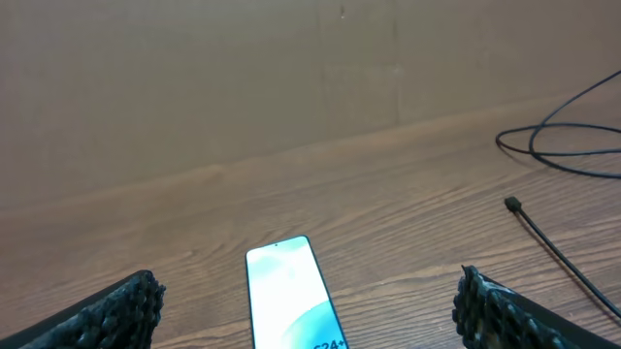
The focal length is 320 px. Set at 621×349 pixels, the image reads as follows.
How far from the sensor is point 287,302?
29.4 cm

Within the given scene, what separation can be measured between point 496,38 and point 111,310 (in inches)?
29.92

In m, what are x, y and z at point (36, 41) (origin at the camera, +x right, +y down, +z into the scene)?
(-0.418, -0.204, 0.474)

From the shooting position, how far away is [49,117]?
52.2cm

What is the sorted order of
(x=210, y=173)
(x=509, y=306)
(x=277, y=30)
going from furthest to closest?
(x=210, y=173) > (x=277, y=30) > (x=509, y=306)

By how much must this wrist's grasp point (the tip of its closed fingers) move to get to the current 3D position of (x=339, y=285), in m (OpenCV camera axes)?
(0.028, 0.076, 0.217)

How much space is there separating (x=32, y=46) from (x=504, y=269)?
0.70m

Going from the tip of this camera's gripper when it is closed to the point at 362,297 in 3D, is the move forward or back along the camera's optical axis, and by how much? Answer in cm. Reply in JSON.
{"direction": "forward", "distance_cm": 20.2}

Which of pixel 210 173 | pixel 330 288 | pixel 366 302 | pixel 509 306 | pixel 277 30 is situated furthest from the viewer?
pixel 210 173

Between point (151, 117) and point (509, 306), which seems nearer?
point (509, 306)

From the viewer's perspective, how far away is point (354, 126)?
2.115 feet

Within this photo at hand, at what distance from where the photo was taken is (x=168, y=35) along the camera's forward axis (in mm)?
508

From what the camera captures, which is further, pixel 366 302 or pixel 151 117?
pixel 151 117

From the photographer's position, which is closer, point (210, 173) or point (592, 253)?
point (592, 253)

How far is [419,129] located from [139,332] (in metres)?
0.61

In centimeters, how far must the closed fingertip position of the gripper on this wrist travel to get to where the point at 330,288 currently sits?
23.1

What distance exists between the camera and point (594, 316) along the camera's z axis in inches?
9.87

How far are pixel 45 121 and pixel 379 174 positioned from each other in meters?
0.56

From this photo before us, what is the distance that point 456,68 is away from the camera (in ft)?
2.09

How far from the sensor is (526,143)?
0.51 m

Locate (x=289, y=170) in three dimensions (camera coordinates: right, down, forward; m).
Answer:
(-0.038, -0.009, 0.547)

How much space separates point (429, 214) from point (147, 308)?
0.36 meters

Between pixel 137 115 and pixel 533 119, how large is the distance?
72.5cm

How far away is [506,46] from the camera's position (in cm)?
63.8

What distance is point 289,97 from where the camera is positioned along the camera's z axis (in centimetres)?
59.2

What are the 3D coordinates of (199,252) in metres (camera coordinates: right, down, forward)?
(-0.137, 0.095, 0.386)

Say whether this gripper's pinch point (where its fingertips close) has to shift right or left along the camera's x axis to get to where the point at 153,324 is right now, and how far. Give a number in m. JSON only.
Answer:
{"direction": "left", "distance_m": 0.046}
